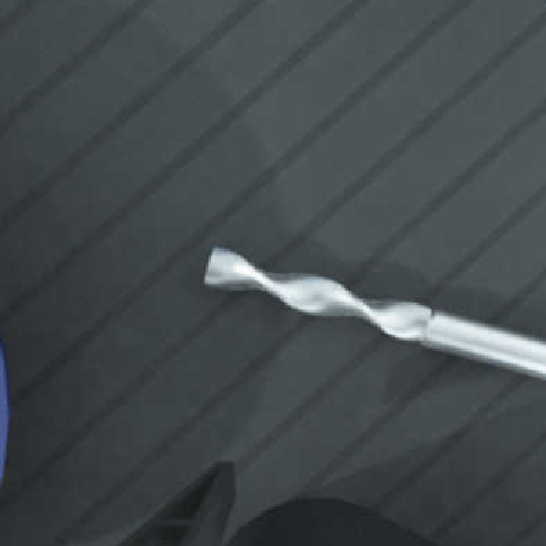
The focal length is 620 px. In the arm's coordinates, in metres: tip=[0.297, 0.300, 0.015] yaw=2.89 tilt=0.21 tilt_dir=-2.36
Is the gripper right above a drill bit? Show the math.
Drill bit: at (410, 322)
Where the gripper would land: (395, 445)
Offset right in the image ≈ 0.003 m
Offset up in the image ≈ 0.030 m
Image right, in the arm's axes = (cos(yaw), sin(yaw)) = (cos(2.89), sin(2.89)) = (-0.969, 0.249)
Image up, in the arm's axes = (-sin(yaw), cos(yaw)) = (-0.249, -0.969)
Move = offset right × image right + offset up × image up = 0.003 × (-0.969, 0.249) + 0.030 × (-0.249, -0.969) = (-0.010, -0.028) m
New position = tip + move = (0.297, 0.300) + (-0.010, -0.028) = (0.287, 0.272) m
Length of the move = √((-0.010)² + (-0.028)²) = 0.030 m
Lined up (within 0.02 m)? 0.030 ≥ 0.02, so no
